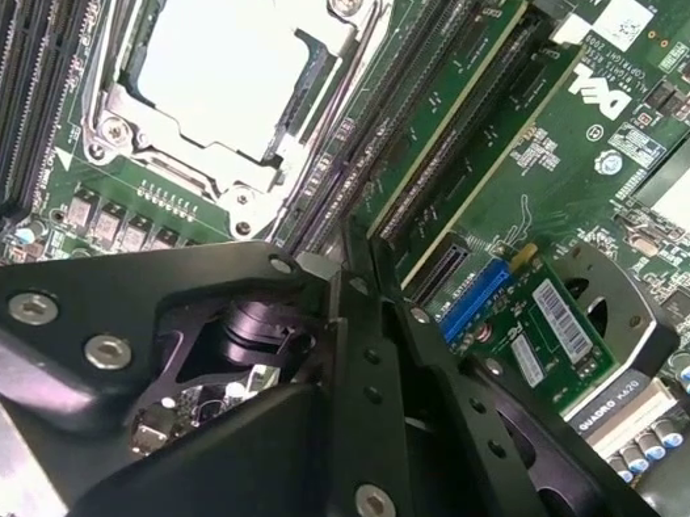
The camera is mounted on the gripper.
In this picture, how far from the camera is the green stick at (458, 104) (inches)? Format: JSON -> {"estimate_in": 5.8}
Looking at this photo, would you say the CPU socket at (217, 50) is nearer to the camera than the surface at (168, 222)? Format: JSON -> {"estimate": true}
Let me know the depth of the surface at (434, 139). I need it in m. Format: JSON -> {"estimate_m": 0.153}
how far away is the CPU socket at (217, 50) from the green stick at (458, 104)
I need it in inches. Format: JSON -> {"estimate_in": 2.8}
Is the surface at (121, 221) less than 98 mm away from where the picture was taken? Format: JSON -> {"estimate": false}
